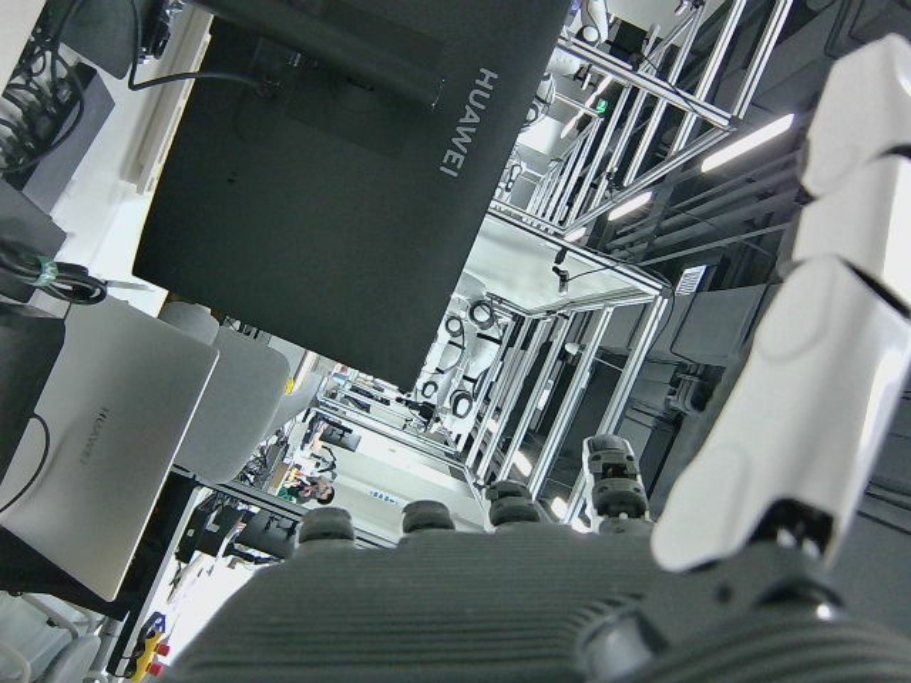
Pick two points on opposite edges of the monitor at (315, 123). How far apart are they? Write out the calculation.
Real span ≈ 29.9 cm
Edge pixels: (211, 81), (491, 196)
Apparent span = √((491 − 211)² + (196 − 81)²) = 303 px
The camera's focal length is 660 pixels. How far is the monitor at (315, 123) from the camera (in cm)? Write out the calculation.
Depth = focal length × real span ÷ apparent span = 660 × 29.9 ÷ 303 = 65.1 cm
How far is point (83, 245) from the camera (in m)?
0.78
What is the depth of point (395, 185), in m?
0.64
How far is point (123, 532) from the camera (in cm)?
73.6
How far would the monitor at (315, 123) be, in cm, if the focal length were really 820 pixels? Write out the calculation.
Depth = focal length × real span ÷ apparent span = 820 × 29.9 ÷ 303 = 80.9 cm
